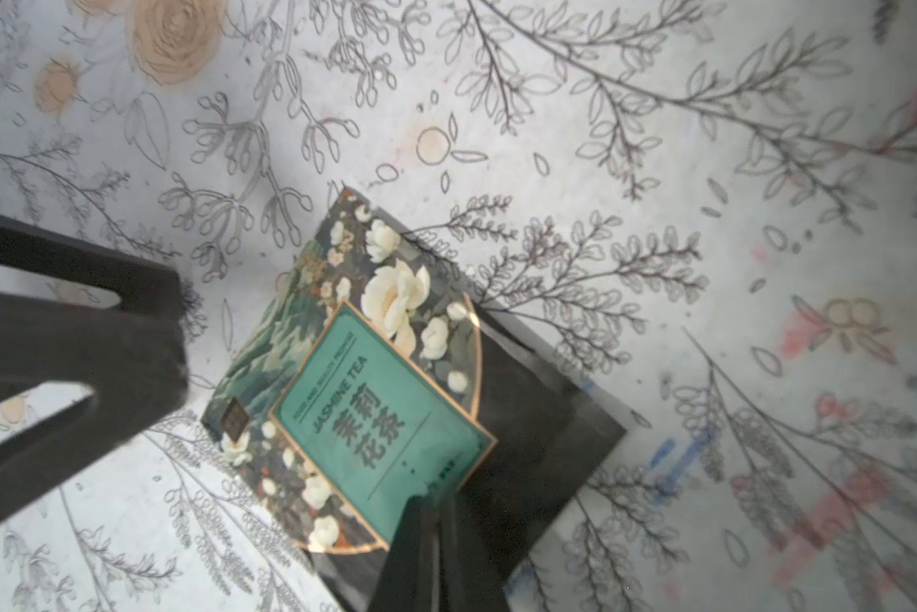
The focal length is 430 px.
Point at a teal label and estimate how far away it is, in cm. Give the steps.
Position in the image: (367, 415)
Opposite edges: (326, 475), (420, 373)
Size in pixels = √((420 - 326)² + (475 - 373)²) = 139 px
Actual size ≈ 3.7 cm
Distance from the camera = focal length × actual size / size in pixels = 430 × 3.7 / 139 = 11.4 cm
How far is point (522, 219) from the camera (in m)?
0.103
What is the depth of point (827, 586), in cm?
8.4
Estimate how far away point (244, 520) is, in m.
0.123
